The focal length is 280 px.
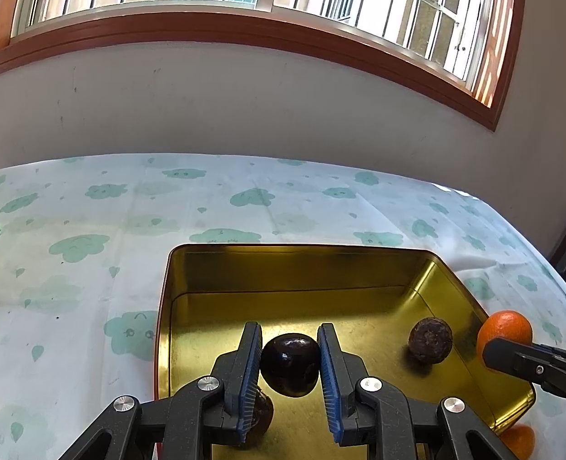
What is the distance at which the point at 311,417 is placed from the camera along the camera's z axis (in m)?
0.142

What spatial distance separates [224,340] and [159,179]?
0.932 feet

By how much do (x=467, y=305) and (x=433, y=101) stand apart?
64.8 cm

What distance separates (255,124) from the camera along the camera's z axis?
0.582 metres

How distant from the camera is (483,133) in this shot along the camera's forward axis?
2.299 ft

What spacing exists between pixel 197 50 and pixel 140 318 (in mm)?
524

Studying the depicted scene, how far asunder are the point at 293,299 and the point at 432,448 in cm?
17.7

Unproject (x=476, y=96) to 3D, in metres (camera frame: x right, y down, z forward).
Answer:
(0.632, -0.465, 0.688)

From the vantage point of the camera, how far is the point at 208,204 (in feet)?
1.108

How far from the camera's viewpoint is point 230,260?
0.654 ft

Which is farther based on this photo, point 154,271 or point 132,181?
point 132,181

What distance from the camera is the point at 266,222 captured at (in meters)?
0.326

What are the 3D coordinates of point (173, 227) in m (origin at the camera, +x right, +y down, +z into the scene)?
(-0.117, -0.004, 0.283)

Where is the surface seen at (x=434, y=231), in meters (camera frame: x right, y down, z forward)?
(0.246, -0.002, 0.408)

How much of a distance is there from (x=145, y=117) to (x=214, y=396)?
0.596 metres

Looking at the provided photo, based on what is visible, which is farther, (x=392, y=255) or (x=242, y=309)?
(x=392, y=255)

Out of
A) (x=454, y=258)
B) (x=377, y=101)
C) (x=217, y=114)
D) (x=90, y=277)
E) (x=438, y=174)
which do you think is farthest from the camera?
(x=438, y=174)

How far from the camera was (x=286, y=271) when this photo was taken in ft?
0.719

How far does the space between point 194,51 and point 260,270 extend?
1.641ft

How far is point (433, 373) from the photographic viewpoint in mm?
181

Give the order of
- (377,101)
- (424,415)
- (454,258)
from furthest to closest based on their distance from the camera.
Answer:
(377,101) > (454,258) > (424,415)

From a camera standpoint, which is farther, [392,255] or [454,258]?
[454,258]

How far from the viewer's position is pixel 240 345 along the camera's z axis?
9.9cm
